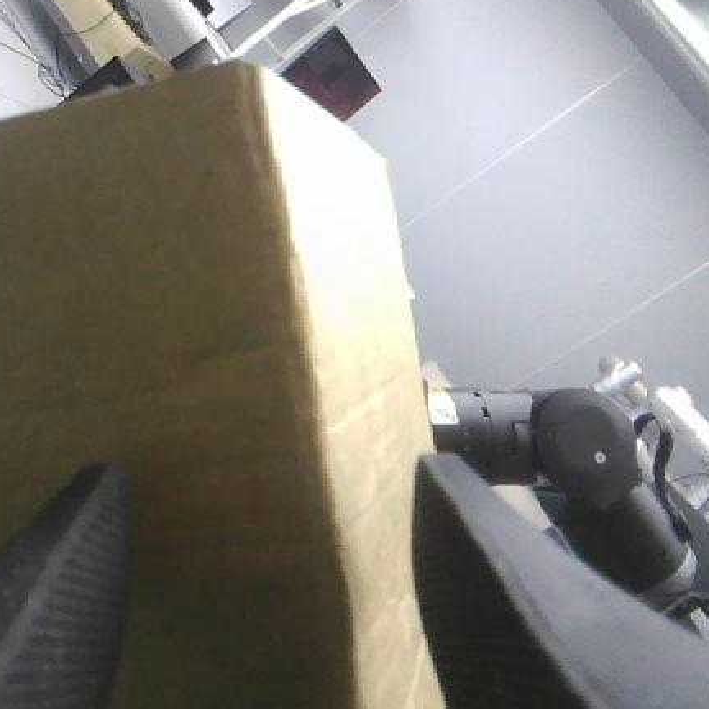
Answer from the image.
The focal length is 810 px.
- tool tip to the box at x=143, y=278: 4.0 cm.
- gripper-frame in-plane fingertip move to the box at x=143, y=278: 1.9 cm to the left, 3.4 cm up.
